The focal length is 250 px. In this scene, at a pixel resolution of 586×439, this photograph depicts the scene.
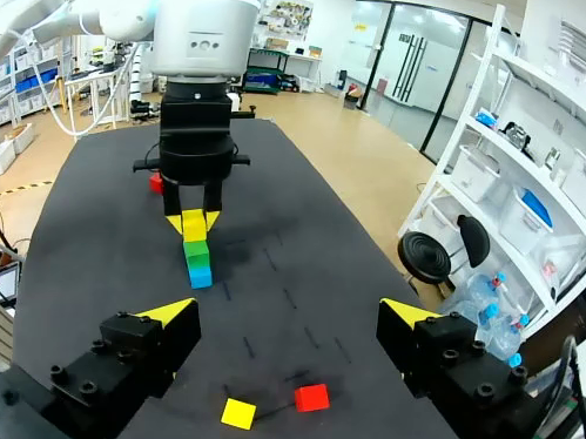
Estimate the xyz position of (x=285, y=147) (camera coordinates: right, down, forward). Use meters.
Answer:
(-0.021, -0.208, 0.694)

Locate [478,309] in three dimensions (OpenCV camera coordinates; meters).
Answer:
(0.822, 0.406, 0.823)

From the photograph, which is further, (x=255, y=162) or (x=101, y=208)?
(x=255, y=162)

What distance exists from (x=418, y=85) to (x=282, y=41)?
2404 mm

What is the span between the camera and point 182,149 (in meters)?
0.204

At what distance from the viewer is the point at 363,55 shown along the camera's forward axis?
11.267 feet

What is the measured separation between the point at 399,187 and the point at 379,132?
1.441 m

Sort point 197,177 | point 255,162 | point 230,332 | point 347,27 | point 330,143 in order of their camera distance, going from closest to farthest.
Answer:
point 197,177
point 230,332
point 255,162
point 330,143
point 347,27

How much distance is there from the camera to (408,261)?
3.324 feet

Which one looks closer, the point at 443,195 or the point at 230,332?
the point at 230,332

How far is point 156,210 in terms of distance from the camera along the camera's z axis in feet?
1.359

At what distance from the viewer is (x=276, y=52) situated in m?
3.461

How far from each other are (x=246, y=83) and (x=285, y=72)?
839mm

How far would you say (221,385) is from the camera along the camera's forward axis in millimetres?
236

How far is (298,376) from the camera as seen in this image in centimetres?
26.5

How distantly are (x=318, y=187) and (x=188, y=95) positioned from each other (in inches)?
16.36

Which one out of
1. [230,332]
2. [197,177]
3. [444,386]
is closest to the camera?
[444,386]

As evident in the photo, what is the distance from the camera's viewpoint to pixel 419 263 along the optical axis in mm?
1017

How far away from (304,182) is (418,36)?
3.584 meters

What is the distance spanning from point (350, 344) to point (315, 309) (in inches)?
2.90

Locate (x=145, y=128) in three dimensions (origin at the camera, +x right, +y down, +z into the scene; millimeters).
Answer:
(-463, -282, 638)

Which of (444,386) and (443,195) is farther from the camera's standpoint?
(443,195)

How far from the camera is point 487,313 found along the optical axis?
2.410 feet
